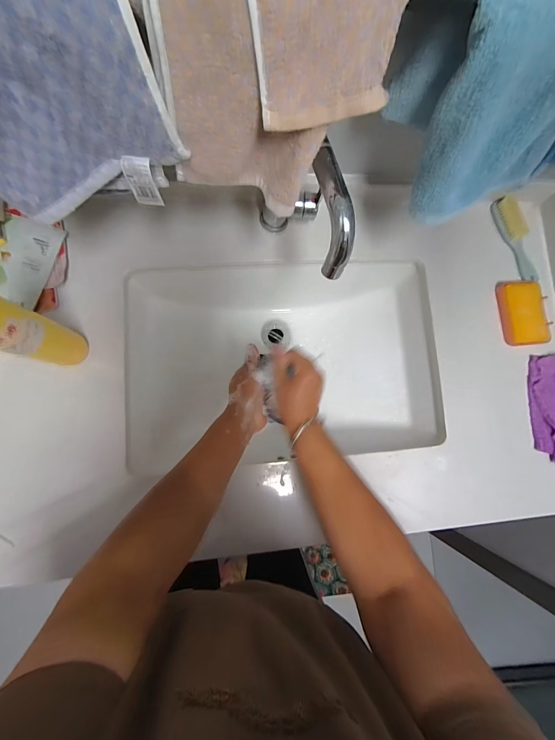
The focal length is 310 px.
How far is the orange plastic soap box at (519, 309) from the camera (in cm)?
56.5
